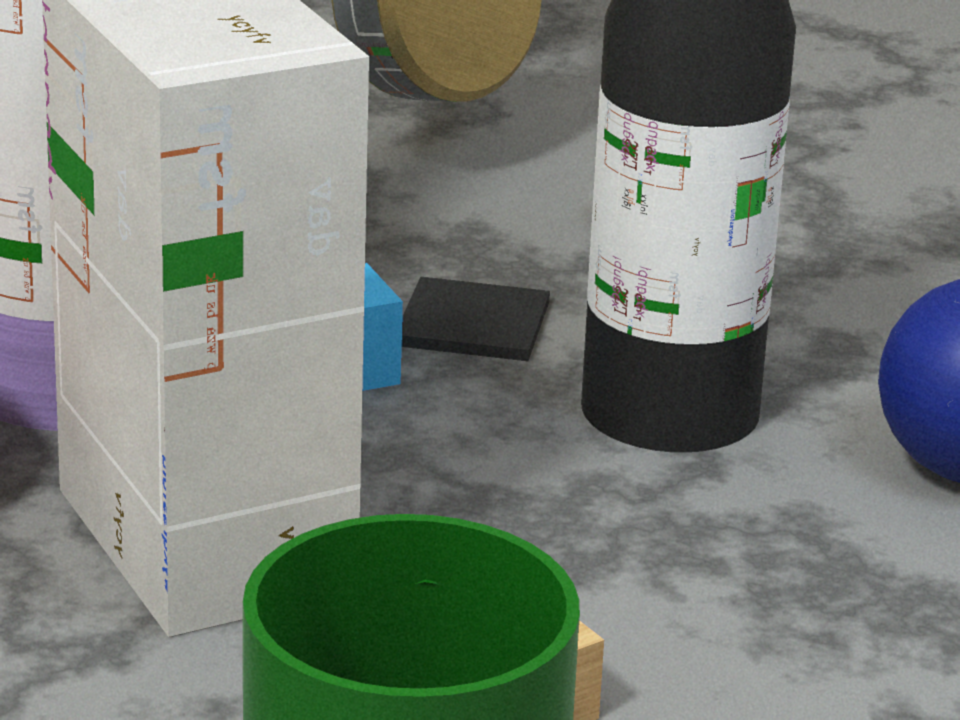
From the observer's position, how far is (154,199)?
2.490 ft

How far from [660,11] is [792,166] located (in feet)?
0.927

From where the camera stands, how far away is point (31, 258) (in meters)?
0.896

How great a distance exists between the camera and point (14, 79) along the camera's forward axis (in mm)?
868

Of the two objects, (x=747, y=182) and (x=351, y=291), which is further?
(x=747, y=182)

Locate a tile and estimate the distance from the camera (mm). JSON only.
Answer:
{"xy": [474, 318], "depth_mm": 997}

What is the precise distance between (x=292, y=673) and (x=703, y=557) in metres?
0.273

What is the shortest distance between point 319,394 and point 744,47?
0.174 meters

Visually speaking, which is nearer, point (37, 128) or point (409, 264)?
point (37, 128)

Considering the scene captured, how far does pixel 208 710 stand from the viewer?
2.585 ft

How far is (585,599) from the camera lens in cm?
84.6

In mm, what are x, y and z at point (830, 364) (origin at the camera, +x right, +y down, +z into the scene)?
(122, 2, 986)

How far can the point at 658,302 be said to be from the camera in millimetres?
903

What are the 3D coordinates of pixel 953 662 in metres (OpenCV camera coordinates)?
(0.137, 0.088, 0.823)

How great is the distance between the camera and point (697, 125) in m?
0.873

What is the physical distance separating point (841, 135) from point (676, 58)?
315 mm

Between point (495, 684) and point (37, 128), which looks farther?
point (37, 128)

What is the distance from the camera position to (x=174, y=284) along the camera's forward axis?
76.7cm
